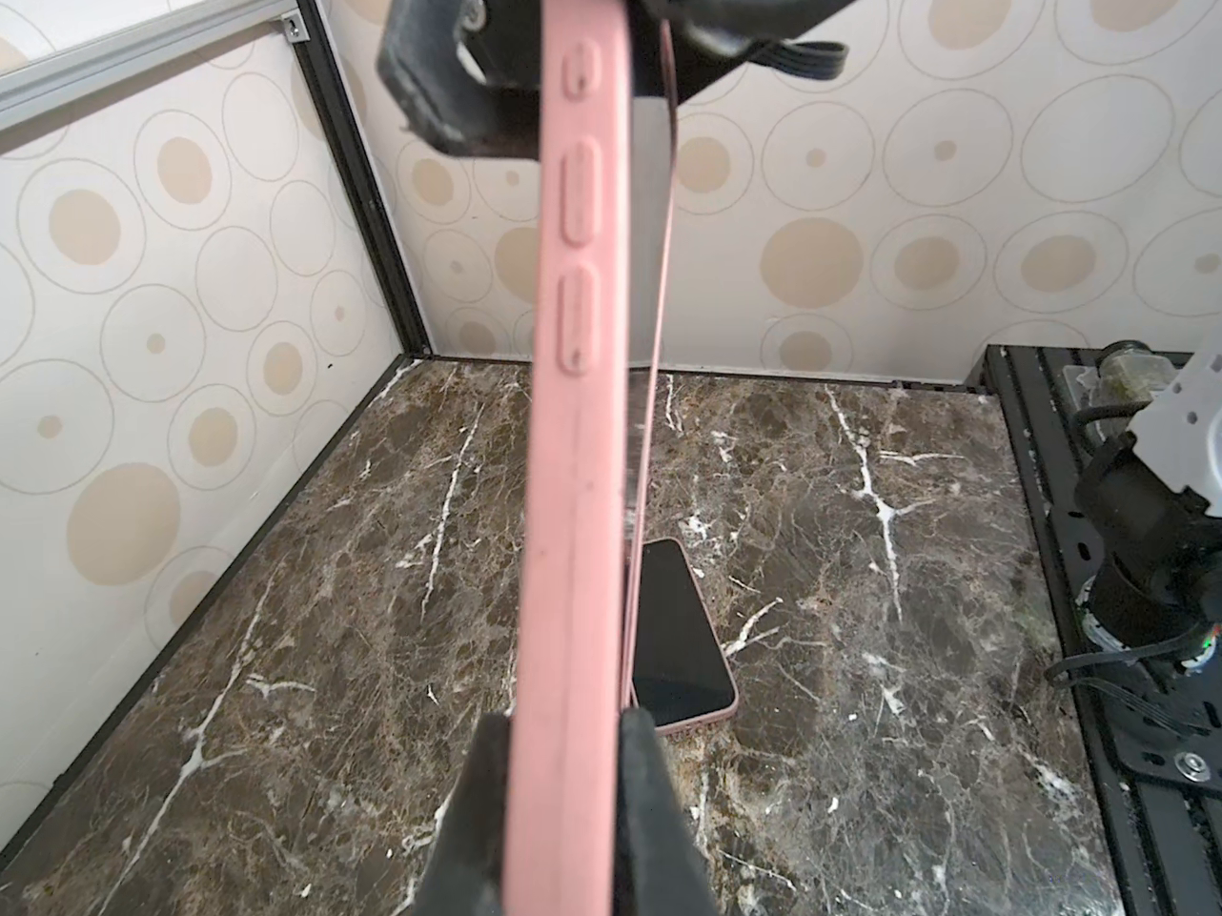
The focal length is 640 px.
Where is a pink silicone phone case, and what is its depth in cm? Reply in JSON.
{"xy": [565, 715], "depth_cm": 6.5}
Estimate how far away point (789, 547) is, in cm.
54.8
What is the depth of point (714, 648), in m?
0.49
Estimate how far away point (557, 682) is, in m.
0.07
